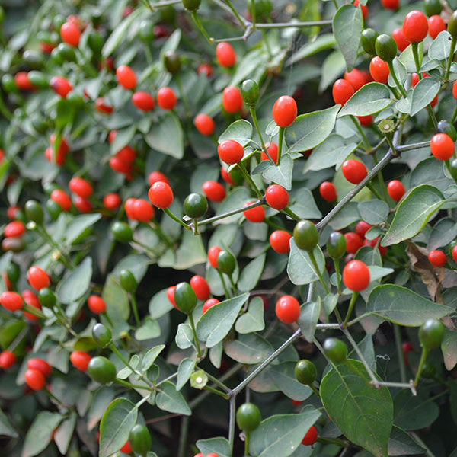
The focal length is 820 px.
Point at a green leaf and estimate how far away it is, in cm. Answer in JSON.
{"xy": [404, 305], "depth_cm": 20.0}
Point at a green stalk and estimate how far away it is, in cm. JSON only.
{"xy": [195, 336], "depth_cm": 21.4}
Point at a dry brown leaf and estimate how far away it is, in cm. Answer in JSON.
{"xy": [426, 270], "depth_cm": 22.5}
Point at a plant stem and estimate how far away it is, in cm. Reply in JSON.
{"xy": [400, 353], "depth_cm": 24.4}
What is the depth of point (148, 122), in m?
0.290
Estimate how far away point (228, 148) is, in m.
0.206
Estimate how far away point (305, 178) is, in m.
0.262
